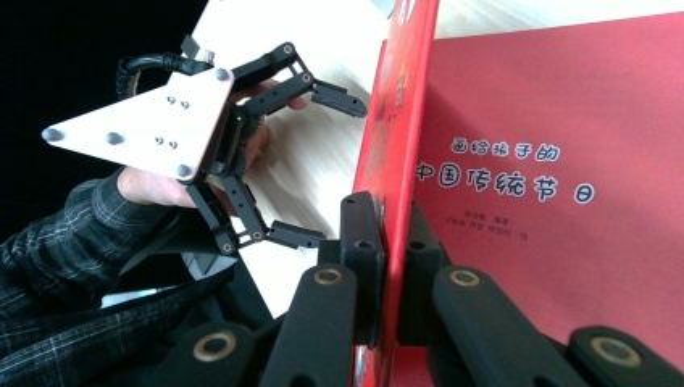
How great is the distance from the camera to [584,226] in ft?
0.540

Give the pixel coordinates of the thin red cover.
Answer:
(404, 105)

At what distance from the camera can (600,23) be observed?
0.170 m

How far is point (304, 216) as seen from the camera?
278 mm

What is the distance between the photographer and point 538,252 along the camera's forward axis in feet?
0.572

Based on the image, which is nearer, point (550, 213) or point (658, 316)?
point (658, 316)

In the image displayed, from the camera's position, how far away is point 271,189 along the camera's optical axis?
0.306 metres

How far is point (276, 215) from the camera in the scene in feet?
0.976

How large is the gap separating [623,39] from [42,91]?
1260mm

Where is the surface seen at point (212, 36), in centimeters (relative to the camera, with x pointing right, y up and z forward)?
(-15.0, 18.2, 40.4)

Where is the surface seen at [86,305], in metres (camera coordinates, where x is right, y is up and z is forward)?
(-0.281, -0.124, 0.383)

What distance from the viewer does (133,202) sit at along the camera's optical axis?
11.88 inches

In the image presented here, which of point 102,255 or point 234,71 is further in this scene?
point 102,255

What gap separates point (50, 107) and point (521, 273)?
1.261 meters

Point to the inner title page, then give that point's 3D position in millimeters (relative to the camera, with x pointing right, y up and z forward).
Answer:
(555, 162), at (107, 16, 175)

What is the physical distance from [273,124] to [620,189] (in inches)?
9.95

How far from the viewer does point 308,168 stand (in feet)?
0.922

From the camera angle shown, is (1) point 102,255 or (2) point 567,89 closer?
(2) point 567,89

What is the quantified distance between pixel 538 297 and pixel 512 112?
96 mm
